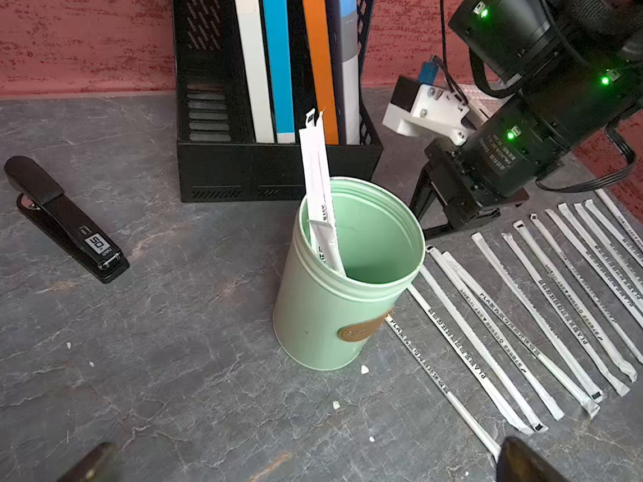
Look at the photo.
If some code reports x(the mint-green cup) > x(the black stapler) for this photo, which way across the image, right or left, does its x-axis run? right
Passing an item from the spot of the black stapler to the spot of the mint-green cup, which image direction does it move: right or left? right
